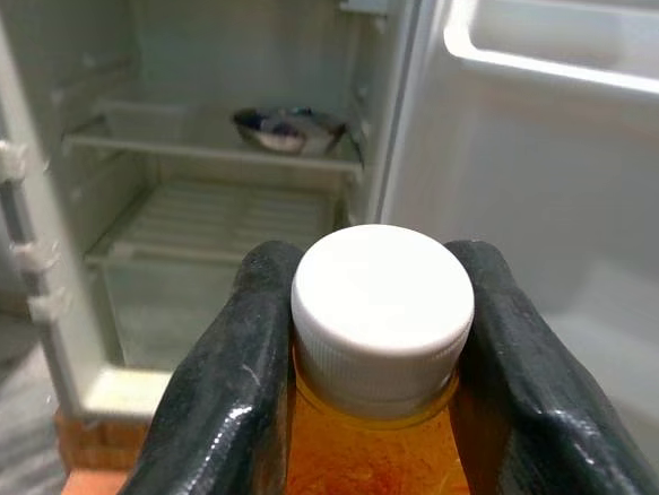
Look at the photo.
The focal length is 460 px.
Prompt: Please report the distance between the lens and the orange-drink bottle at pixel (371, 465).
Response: 8.3 cm.

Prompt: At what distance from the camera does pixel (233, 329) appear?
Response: 6.6 cm.

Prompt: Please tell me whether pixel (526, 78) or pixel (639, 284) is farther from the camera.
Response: Pixel (639, 284).

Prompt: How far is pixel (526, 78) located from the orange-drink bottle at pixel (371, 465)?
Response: 27.8 cm.

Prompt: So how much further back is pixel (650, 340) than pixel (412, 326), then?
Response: 28.5 cm.

